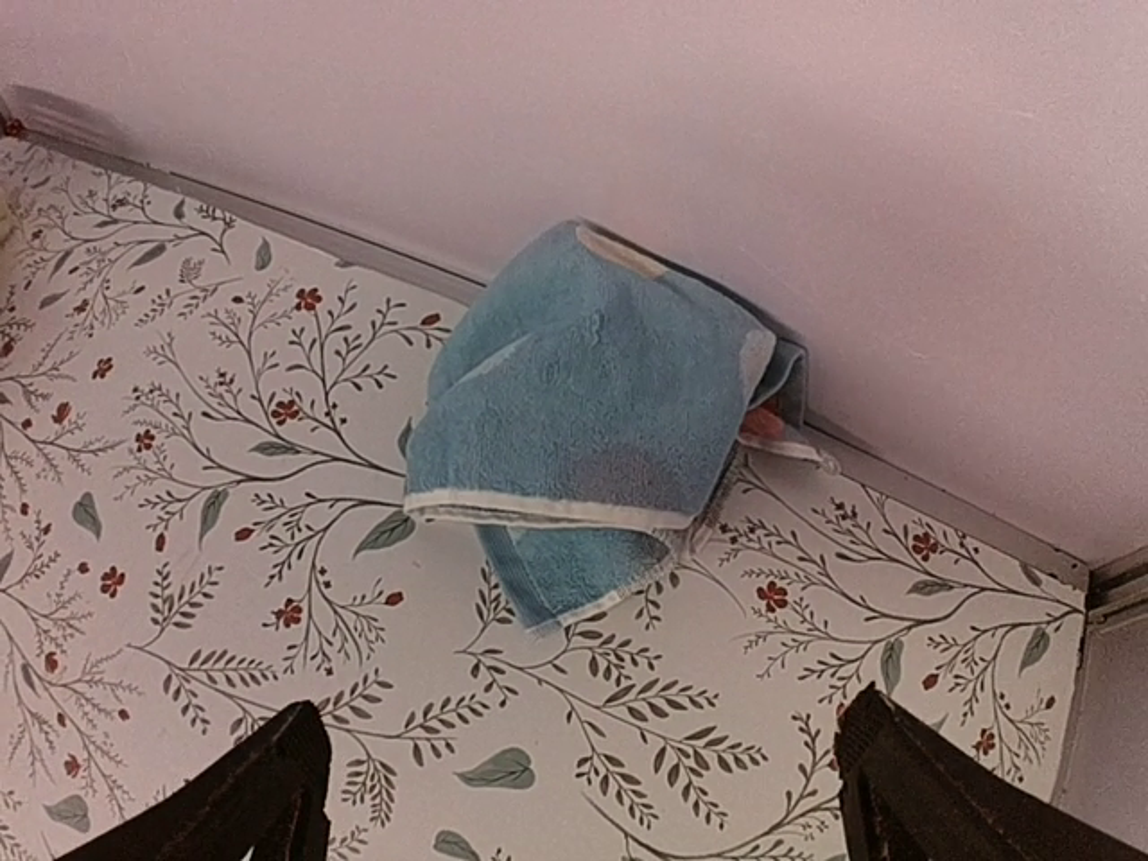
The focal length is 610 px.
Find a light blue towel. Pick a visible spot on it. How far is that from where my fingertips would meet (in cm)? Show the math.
Where the fingertips would meet: pixel (584, 739), depth ≈ 9.3 cm
Light blue towel: pixel (592, 390), depth ≈ 23.2 cm
Ahead = object depth - fingertip depth = 23.2 - 9.3 = 13.9 cm
Right of the fingertips ≈ 0.5 cm
Down from the fingertips ≈ -6.6 cm
Straight-line distance = sqrt(ahead^2 + right^2 + down^2) = sqrt(13.9^2 + 0.5^2 + (-6.6)^2) = 15.4 cm
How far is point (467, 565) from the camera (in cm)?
26.4
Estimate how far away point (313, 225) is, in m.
0.36
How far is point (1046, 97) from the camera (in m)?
0.13
